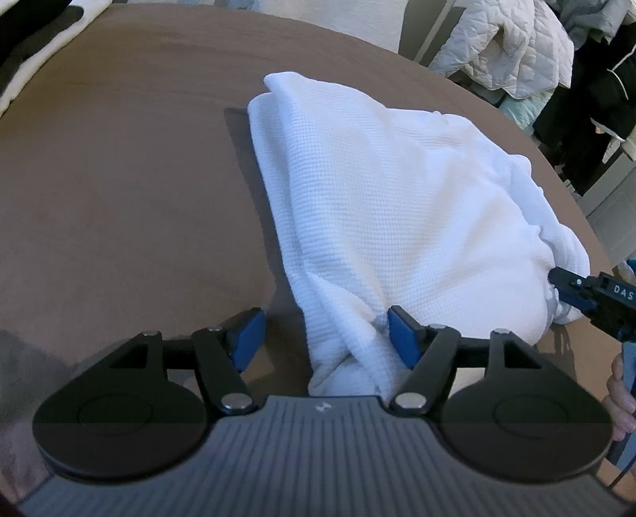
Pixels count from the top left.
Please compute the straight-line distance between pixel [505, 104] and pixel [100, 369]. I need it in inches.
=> Around 52.1 in
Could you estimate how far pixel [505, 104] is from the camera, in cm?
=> Around 88.8 cm
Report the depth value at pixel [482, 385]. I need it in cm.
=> Around 6.3 cm
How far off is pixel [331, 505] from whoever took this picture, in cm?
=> Around 3.8 cm
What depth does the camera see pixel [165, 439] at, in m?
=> Around 0.048 m
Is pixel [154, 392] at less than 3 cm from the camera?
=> No
